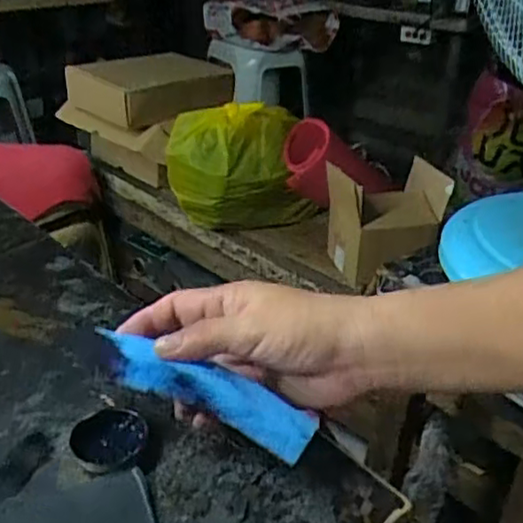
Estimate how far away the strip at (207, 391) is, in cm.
34.6
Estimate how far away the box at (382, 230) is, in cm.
102.0
